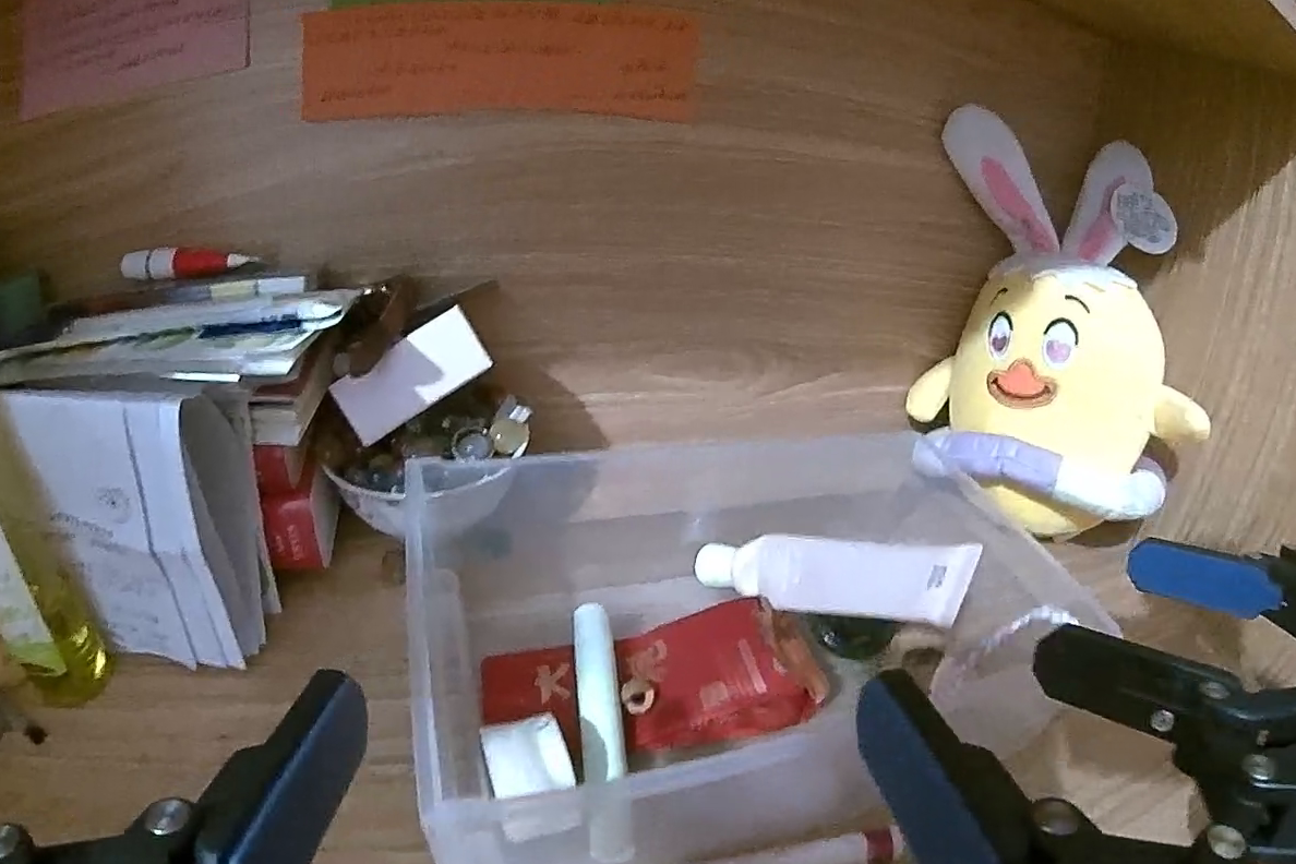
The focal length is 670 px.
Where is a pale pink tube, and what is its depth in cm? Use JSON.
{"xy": [843, 577], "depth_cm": 25.0}
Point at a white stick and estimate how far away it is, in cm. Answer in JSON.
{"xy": [598, 719], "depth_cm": 23.6}
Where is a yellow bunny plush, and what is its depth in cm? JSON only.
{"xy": [1050, 412], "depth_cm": 32.4}
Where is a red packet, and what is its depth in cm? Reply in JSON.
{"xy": [702, 675], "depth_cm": 25.3}
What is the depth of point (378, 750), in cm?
24.0
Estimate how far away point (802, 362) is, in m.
0.426
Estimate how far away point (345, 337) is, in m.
0.281
